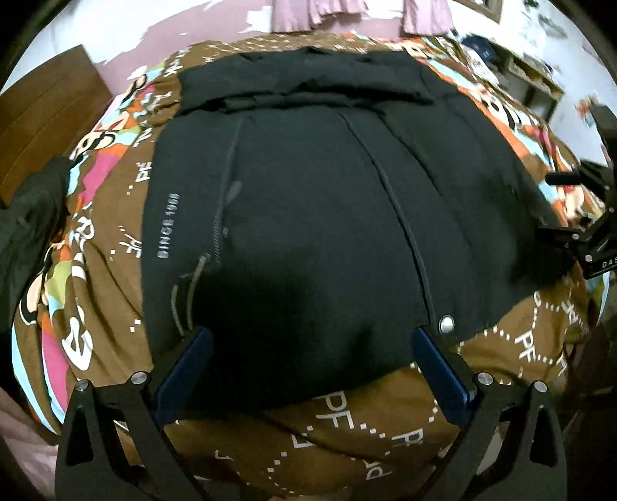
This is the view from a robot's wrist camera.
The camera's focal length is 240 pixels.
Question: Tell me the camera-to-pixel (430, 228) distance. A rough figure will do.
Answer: around 19 cm

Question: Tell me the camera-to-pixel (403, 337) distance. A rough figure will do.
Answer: around 16 cm

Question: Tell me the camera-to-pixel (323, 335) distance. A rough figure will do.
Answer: around 15 cm

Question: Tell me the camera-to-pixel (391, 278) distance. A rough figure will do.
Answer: around 17 cm

